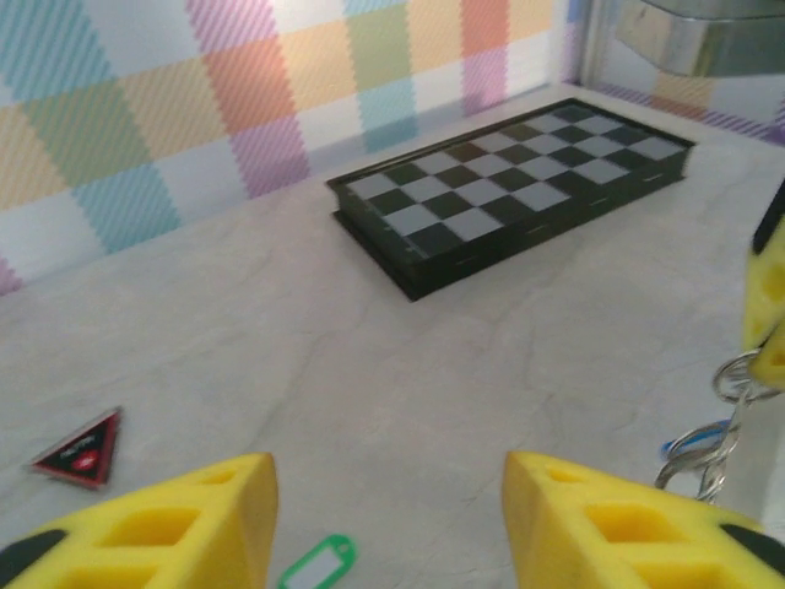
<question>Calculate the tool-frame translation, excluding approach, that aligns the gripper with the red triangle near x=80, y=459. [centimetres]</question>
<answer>21.3 centimetres to the left, then 17.5 centimetres down</answer>
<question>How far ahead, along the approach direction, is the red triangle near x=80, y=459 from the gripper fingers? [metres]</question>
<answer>0.181 metres</answer>
